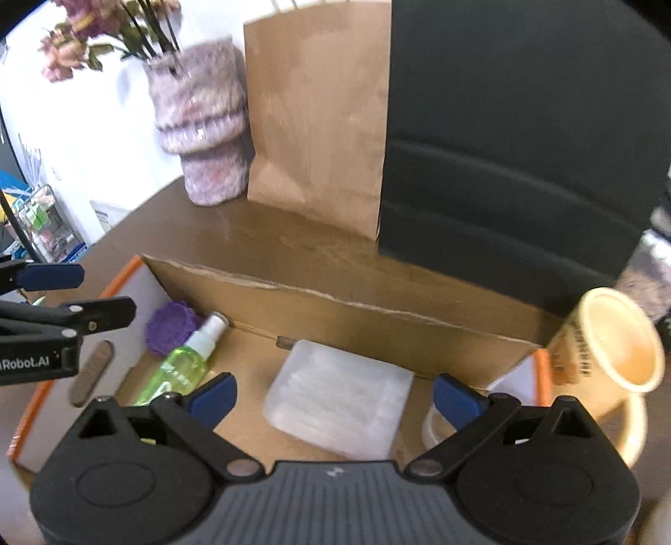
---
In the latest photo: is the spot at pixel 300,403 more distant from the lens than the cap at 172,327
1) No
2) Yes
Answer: 1) No
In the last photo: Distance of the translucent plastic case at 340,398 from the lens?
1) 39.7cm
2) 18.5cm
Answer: 2) 18.5cm
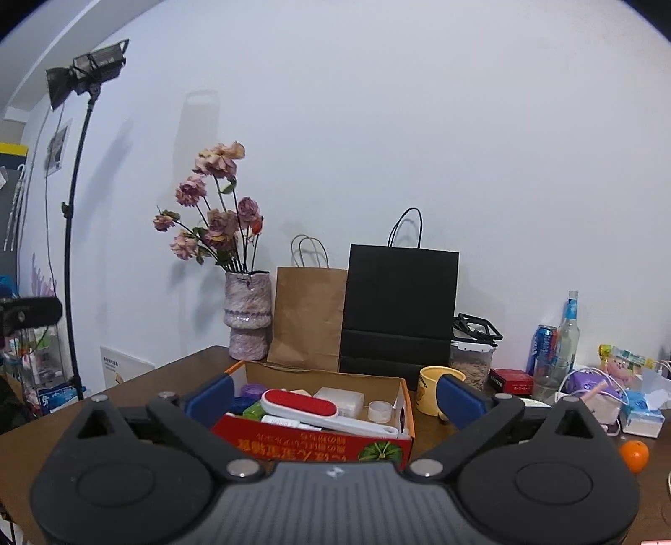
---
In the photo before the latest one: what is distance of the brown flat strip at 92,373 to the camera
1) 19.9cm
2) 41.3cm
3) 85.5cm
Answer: 1) 19.9cm
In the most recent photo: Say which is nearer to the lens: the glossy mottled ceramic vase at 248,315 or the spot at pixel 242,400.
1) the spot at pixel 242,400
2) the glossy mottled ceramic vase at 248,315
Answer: 1) the spot at pixel 242,400
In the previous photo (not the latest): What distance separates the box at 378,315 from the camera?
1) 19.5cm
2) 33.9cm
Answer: 1) 19.5cm
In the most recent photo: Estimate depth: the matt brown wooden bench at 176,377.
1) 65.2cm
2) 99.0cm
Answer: 1) 65.2cm
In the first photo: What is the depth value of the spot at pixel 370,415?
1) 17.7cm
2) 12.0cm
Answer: 1) 17.7cm
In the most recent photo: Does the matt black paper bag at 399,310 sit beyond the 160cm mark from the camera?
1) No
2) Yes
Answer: 1) No
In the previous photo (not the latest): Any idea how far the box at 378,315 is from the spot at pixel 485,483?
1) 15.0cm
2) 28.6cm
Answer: 1) 15.0cm
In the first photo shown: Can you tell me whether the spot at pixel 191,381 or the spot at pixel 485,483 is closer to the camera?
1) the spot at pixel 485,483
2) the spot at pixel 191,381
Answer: 1) the spot at pixel 485,483
